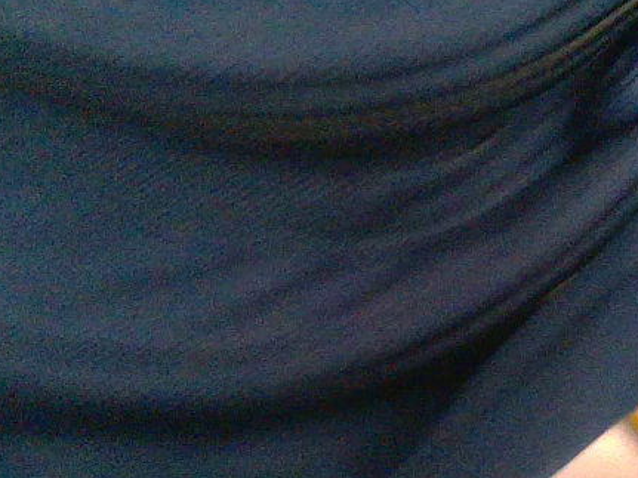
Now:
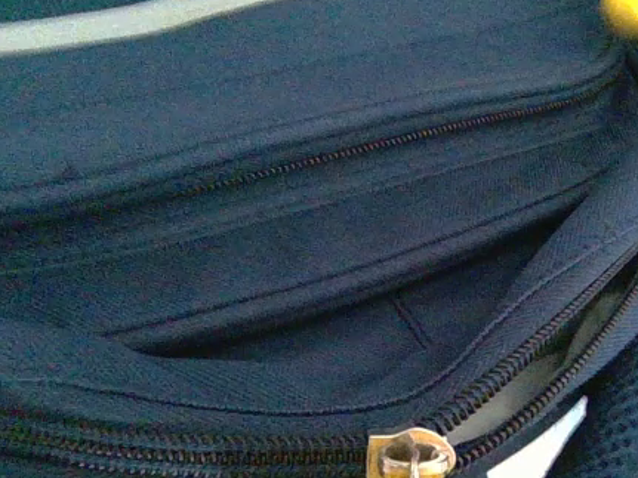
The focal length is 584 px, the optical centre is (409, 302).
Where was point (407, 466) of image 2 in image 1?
moved
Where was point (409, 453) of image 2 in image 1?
moved
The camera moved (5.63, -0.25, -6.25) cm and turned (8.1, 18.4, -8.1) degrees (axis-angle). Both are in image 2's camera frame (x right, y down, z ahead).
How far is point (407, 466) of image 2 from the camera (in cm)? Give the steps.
Same point in image 1: it moved, so can't triangulate
Depth by eye ≈ 8.8 cm
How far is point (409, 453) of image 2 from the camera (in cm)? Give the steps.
Same point in image 1: it moved, so can't triangulate
Depth by eye ≈ 9.0 cm
